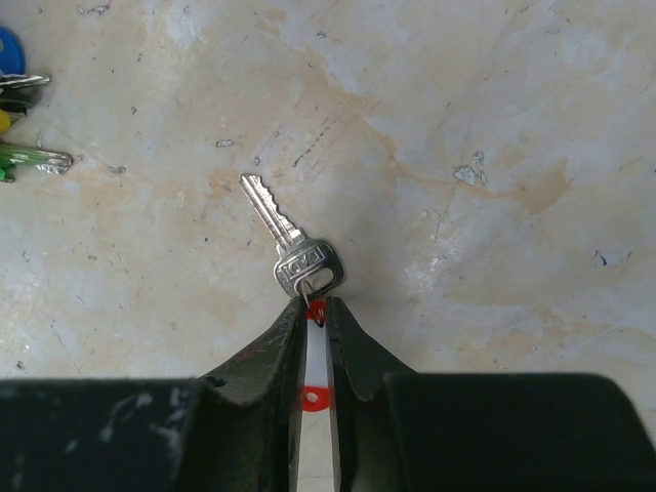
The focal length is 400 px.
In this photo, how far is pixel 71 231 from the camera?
0.514 feet

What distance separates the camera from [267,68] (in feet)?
0.447

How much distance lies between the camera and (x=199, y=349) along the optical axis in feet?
0.542

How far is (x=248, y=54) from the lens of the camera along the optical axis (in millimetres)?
136

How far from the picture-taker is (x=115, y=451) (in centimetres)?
3.0

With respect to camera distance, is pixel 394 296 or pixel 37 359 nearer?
pixel 394 296

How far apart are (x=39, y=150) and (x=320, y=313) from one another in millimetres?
123

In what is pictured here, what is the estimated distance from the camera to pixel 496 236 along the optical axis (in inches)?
5.67

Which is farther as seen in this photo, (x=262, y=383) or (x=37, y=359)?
(x=37, y=359)

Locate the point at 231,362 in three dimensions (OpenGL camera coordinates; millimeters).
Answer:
(-21, -24, -86)

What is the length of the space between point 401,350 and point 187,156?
0.109 metres

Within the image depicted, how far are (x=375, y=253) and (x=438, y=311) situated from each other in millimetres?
33

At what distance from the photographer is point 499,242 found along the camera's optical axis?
14.5 centimetres

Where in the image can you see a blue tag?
(8,51)

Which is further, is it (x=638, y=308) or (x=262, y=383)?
(x=638, y=308)

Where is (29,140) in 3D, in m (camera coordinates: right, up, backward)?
(-0.112, 0.041, -0.149)

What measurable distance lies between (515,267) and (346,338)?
0.264ft

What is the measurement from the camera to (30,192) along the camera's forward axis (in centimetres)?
15.4
